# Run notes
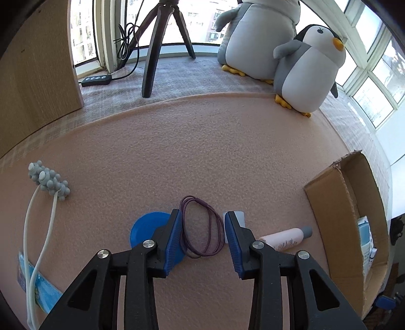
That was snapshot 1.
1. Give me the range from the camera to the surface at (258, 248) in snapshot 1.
About 0.075 m.
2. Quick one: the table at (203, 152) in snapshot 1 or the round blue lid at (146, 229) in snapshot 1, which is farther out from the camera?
The table.
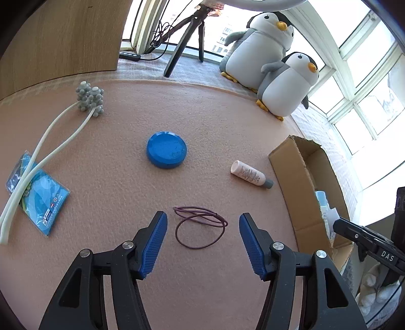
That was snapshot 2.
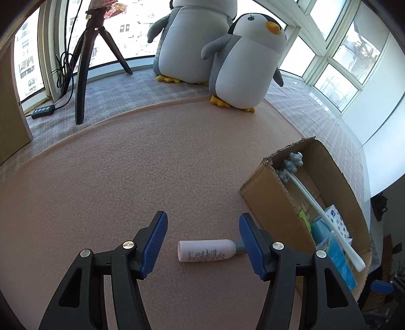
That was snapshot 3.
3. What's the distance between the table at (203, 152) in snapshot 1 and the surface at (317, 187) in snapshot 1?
About 0.153 m.
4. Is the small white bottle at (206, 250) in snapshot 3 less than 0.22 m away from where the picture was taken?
Yes.
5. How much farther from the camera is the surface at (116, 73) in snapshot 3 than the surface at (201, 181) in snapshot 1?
0.117 m.
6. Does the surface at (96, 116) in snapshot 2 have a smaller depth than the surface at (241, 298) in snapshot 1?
No.
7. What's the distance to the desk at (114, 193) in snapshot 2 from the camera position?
About 0.145 m.
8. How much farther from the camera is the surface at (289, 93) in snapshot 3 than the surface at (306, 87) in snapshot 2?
0.247 m.
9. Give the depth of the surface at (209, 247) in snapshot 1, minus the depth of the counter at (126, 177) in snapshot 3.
-0.030 m.
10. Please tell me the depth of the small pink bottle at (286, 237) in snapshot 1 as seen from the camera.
About 0.131 m.
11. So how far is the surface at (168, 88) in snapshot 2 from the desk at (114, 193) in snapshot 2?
About 0.216 m.
